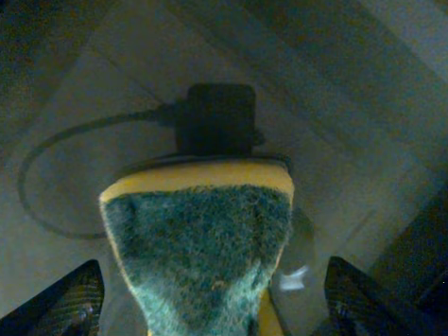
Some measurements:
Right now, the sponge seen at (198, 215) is 0.029 m from the gripper tips.
